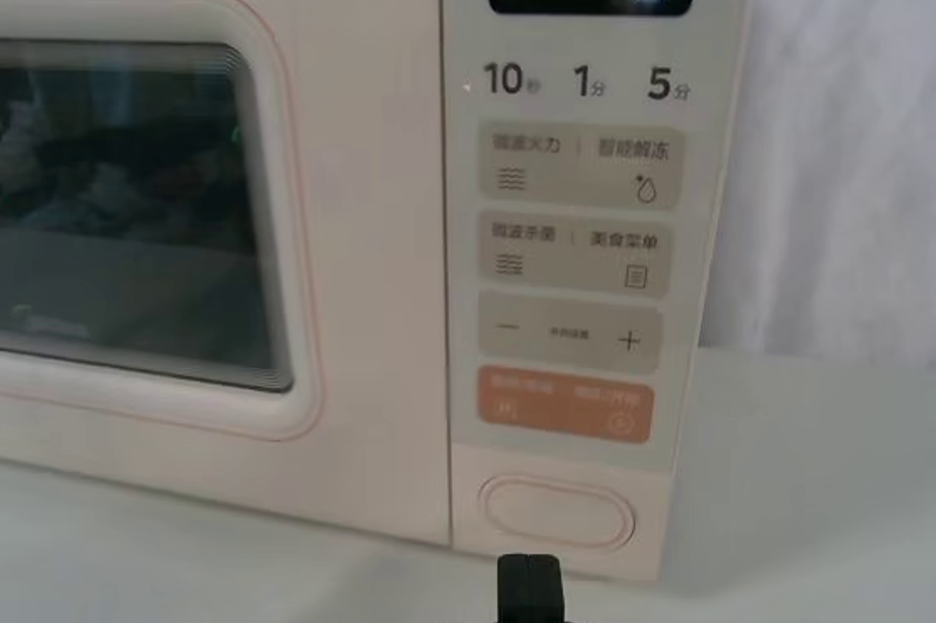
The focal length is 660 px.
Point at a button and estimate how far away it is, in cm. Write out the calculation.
Location: (560, 509)
Edge pixels: (480, 499), (634, 526)
Size in pixels = √((634 − 480)² + (526 − 499)²) = 156 px
Actual size ≈ 5.7 cm
Distance from the camera = focal length × actual size / size in pixels = 660 × 5.7 / 156 = 24.1 cm
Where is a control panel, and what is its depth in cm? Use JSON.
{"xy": [575, 254], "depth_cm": 19.8}
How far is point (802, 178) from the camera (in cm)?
47.4
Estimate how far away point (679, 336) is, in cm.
20.1
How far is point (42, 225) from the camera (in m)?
0.25
